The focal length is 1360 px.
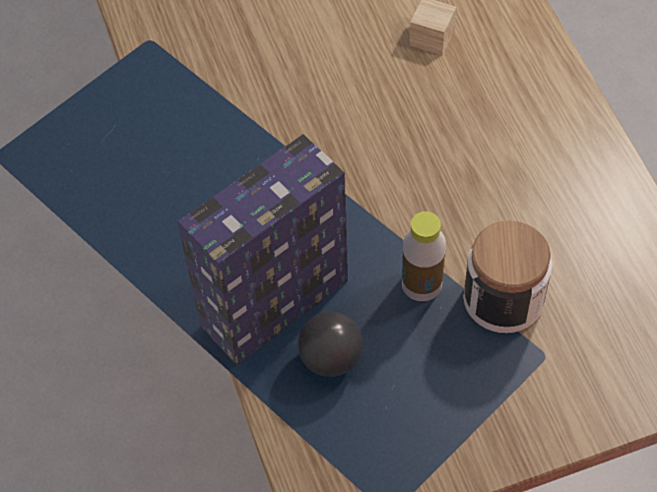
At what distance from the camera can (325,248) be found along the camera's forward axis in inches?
54.05

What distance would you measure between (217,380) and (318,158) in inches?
33.74

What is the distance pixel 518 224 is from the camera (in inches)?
54.43

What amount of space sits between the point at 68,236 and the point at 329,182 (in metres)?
1.043

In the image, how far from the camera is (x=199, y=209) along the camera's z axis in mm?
1272

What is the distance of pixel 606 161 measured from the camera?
154.0 centimetres

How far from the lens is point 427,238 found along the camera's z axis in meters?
1.356

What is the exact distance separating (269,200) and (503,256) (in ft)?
0.833

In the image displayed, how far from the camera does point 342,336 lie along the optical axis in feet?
4.459

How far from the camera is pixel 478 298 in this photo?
1388 mm

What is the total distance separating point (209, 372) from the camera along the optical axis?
2.097m

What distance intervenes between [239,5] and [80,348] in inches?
27.46

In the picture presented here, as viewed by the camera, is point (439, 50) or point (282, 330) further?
point (439, 50)

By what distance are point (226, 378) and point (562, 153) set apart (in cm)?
75.6

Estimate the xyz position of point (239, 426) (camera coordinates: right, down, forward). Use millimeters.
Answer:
(-134, 273, 2047)

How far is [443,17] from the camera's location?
1.604m

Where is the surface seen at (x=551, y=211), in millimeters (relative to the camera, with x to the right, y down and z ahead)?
(248, -39, 1507)

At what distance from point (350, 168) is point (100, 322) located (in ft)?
2.446

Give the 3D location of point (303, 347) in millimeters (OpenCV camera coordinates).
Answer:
(-25, 103, 1369)
